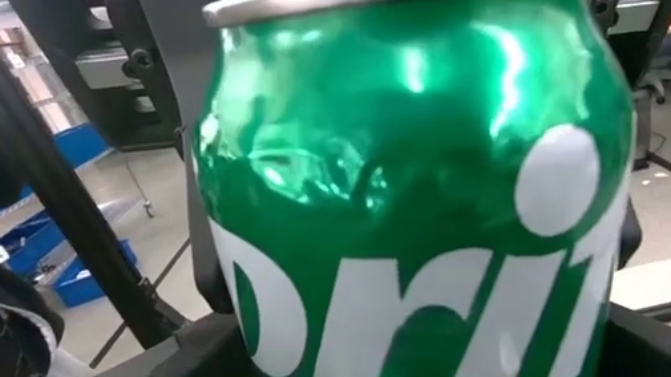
(1) up/down in my cam frame to face the green soda can at column 416, row 125
Solution: up
